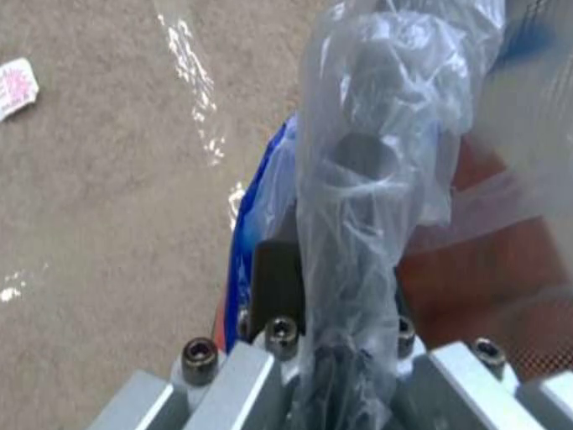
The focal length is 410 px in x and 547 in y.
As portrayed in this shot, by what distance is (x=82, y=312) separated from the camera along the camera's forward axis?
1.276ft

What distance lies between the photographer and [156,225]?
1.432ft

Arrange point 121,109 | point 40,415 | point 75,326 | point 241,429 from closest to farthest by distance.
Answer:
point 241,429
point 40,415
point 75,326
point 121,109

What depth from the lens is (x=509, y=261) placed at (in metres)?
0.208

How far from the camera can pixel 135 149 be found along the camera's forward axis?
18.00 inches

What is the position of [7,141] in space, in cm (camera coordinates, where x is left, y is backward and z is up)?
(29.1, -42.2, 5.8)

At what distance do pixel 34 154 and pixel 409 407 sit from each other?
0.450m

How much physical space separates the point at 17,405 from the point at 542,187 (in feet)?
1.350

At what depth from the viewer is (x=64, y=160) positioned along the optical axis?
0.431m

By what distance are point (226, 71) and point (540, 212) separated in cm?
40.4

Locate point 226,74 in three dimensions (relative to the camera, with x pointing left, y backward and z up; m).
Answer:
(0.075, -0.522, 0.133)

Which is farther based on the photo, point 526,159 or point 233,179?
point 233,179

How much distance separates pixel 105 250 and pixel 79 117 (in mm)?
122

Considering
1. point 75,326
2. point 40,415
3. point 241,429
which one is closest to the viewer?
point 241,429

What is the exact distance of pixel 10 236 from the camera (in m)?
0.393

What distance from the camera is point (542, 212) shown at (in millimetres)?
196

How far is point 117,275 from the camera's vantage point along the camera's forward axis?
40.9 centimetres

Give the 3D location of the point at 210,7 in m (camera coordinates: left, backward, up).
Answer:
(0.101, -0.549, 0.205)

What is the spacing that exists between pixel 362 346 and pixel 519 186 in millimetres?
144

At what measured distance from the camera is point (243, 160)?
490 mm

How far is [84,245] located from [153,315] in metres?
0.088

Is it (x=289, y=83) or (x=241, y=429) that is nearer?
(x=241, y=429)

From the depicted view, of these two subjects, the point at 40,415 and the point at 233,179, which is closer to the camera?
the point at 40,415
